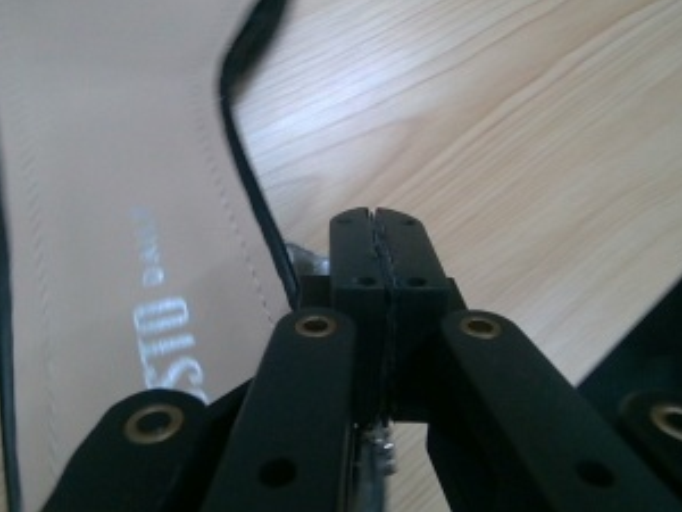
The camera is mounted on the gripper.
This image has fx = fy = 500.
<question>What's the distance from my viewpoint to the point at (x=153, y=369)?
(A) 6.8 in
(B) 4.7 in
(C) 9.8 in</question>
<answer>(B)</answer>
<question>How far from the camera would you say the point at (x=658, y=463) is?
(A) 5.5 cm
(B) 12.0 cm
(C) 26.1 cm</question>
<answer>(A)</answer>
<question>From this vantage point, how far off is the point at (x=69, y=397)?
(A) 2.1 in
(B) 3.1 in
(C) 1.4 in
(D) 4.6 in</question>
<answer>(D)</answer>
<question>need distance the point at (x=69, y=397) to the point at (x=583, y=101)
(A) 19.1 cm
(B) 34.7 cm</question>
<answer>(A)</answer>
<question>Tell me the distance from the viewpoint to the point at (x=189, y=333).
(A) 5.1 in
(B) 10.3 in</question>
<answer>(A)</answer>
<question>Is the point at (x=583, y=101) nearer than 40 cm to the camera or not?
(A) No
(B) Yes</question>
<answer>(B)</answer>
